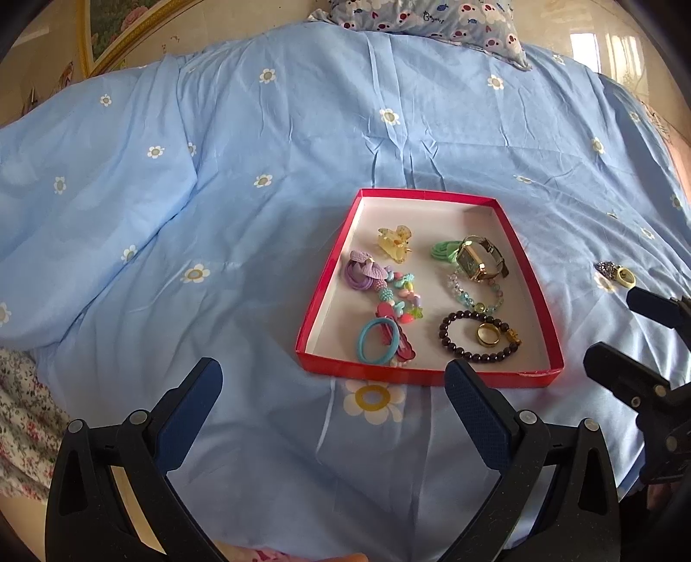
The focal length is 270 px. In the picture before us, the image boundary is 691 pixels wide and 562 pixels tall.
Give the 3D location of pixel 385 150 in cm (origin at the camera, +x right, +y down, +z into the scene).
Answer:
(11.6, -29.7, 53.0)

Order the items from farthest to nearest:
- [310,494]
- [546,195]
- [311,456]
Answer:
[546,195] → [311,456] → [310,494]

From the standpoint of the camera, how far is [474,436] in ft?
0.25

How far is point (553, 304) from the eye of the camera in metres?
0.20

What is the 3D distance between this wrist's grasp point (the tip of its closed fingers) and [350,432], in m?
0.08

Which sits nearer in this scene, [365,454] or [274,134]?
[365,454]

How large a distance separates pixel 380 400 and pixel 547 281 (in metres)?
0.23

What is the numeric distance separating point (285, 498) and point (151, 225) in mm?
605

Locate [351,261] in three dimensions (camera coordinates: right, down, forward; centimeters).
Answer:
(2.0, -2.5, 28.9)

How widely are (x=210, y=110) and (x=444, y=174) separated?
0.64 m

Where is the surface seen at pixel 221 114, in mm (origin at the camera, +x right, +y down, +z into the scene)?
(-308, -468, 578)

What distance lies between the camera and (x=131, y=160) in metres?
0.50

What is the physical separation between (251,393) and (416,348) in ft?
0.49

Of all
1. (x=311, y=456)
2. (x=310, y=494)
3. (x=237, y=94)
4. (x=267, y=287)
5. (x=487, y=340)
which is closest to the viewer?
(x=310, y=494)

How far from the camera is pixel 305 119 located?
0.55 m

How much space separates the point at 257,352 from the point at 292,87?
0.61m

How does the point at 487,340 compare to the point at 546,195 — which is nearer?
the point at 487,340

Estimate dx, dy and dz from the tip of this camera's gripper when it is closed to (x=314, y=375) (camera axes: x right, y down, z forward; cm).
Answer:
(-1.5, 3.9, 7.5)

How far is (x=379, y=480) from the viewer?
0.14m

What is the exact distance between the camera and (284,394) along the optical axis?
0.673 ft

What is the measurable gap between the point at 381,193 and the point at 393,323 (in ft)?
0.79

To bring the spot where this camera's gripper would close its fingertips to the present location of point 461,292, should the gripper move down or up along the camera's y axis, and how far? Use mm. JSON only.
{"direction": "up", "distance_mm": 27}

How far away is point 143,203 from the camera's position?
497 millimetres

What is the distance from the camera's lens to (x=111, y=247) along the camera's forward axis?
408 millimetres

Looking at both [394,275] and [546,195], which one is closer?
[394,275]

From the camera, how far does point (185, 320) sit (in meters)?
0.30

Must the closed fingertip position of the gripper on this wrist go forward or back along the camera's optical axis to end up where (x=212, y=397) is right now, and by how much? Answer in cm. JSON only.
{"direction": "back", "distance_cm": 3.9}
